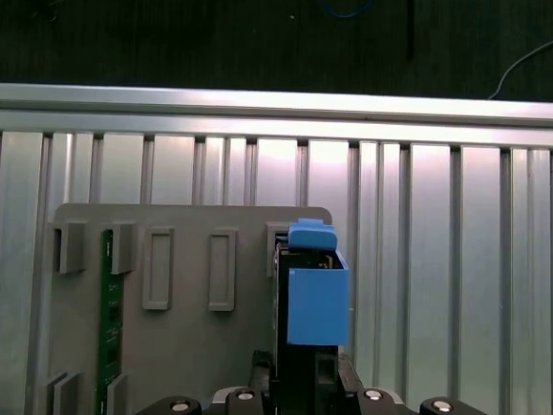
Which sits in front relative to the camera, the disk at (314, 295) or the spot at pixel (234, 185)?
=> The disk at (314, 295).
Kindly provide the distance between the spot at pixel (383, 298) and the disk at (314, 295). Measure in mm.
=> About 179mm.
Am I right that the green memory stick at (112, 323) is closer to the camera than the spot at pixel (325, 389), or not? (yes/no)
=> No.
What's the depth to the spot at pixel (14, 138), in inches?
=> About 11.3in.
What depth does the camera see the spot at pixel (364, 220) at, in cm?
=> About 28.9cm.
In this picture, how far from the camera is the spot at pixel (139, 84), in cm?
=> About 111.3cm.
